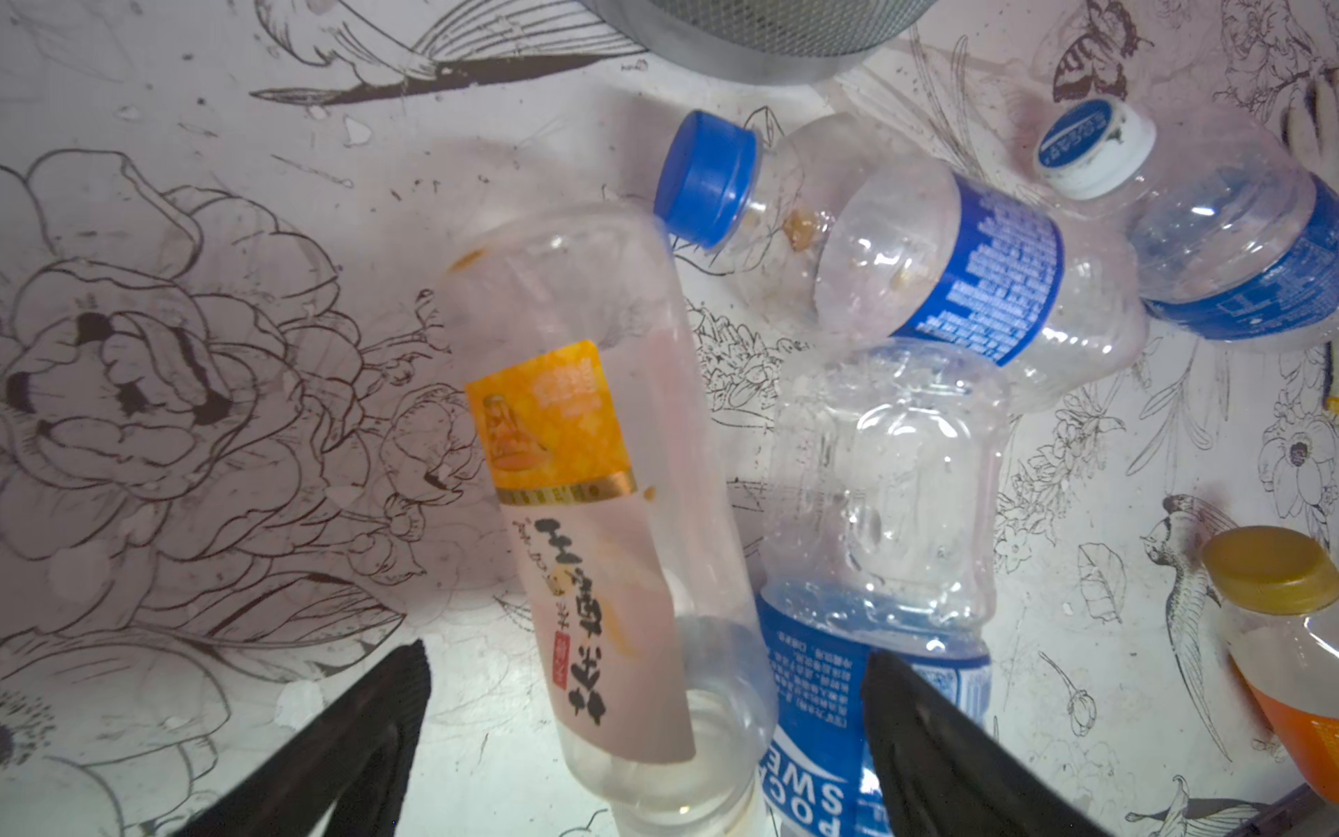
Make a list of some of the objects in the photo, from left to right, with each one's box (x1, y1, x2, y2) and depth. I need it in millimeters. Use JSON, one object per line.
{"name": "clear plastic bottle with blue label", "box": [656, 112, 1147, 412], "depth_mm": 127}
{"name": "clear plastic bottle with blue label", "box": [758, 338, 1008, 837], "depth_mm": 128}

